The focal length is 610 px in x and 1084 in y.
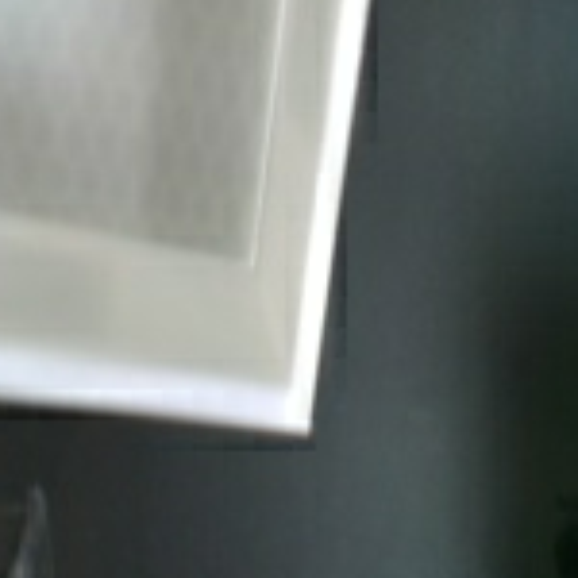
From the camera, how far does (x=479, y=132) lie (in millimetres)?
163

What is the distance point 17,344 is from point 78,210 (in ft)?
0.126

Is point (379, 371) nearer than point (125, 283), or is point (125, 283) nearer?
point (125, 283)

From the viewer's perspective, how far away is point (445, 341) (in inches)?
6.82

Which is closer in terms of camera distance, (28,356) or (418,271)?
(28,356)

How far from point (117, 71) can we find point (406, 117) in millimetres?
73

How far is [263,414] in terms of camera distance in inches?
4.47

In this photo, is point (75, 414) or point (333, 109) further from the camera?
point (75, 414)

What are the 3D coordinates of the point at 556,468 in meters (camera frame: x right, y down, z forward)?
(0.081, 0.030, 0.192)

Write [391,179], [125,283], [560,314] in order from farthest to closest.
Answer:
1. [560,314]
2. [391,179]
3. [125,283]

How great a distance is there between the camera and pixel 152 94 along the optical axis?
13.9cm

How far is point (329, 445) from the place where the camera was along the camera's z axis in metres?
0.170

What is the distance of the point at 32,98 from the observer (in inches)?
5.20

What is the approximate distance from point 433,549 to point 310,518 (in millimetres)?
40

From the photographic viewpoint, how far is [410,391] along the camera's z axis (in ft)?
0.569

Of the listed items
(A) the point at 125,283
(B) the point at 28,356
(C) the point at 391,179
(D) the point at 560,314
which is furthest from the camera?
(D) the point at 560,314

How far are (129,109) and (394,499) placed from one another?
0.320ft

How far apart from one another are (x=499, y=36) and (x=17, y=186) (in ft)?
0.397

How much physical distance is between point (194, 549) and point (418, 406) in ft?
0.216

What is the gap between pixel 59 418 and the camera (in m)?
0.149

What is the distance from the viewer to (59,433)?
0.492ft

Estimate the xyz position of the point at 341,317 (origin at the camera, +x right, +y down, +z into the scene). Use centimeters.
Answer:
(1.4, 0.4, 16.4)

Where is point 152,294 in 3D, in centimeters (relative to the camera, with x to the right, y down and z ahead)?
(-3.0, 0.1, 13.0)
